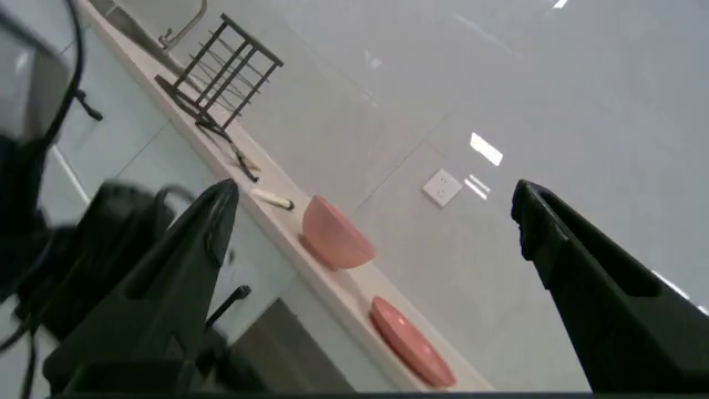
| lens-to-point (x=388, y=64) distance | 49.1 inches. |
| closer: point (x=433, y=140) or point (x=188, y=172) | Point (x=188, y=172). |
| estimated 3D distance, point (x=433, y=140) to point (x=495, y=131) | 7.3 inches. |
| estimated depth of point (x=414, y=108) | 46.6 inches. |
